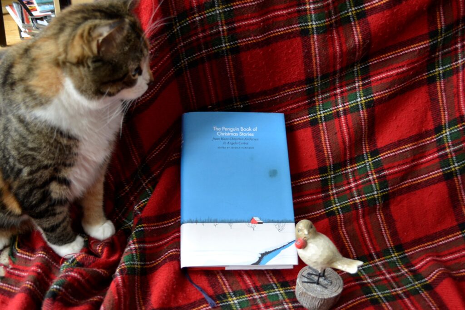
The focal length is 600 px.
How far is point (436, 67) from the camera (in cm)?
78.8
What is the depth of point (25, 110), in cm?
66.2
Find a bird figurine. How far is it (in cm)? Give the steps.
Position in the image: (320, 251)
Edge pixels: (295, 230), (354, 273)
Size in the image = √((354 − 295)² + (273 − 230)²) = 73 px
Actual size ≈ 8.0 cm
Depth = focal length × actual size / size in the image = 600 × 8.0 / 73 = 65.8 cm
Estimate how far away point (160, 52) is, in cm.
75.1
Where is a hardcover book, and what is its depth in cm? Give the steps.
Position in the image: (235, 191)
Edge pixels: (228, 112), (242, 268)
Size in the image = √((242 − 228)² + (268 − 112)²) = 157 px
Actual size ≈ 20.4 cm
Depth = focal length × actual size / size in the image = 600 × 20.4 / 157 = 78.0 cm
